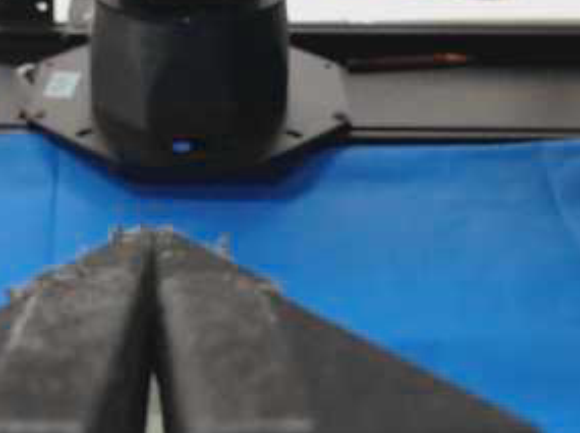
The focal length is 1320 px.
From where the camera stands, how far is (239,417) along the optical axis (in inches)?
3.67

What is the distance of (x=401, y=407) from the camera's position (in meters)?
0.095

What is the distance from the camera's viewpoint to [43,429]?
0.295 feet

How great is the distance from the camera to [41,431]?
9.0 cm

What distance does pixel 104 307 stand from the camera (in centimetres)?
12.1

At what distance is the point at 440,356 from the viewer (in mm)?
604

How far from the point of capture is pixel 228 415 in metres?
0.094

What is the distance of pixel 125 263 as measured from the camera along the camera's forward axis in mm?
141
